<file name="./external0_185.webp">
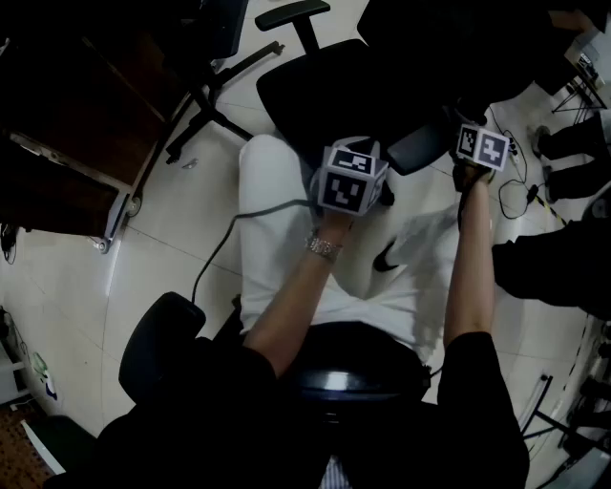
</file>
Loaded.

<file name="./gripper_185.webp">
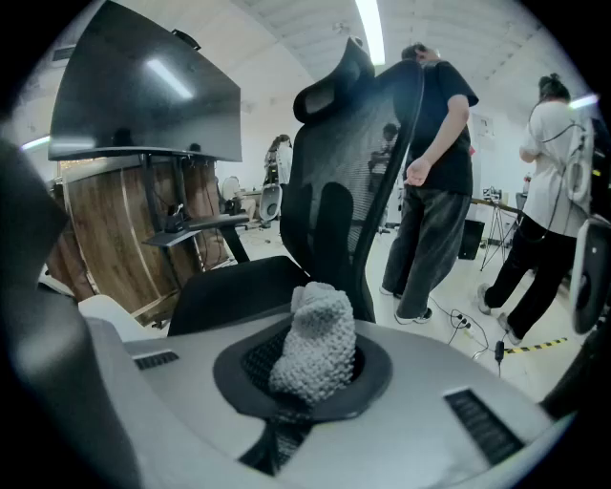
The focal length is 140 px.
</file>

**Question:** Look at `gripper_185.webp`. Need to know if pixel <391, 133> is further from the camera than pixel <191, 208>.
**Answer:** no

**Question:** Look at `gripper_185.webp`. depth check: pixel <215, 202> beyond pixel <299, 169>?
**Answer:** yes

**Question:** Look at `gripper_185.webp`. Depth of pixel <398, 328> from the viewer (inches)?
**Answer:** 25.7 inches

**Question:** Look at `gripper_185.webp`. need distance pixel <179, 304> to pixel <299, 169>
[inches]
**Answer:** 24.3 inches

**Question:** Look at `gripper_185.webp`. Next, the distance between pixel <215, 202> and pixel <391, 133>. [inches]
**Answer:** 50.3 inches

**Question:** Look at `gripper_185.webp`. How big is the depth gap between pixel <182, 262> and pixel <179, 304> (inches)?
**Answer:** 17.3 inches

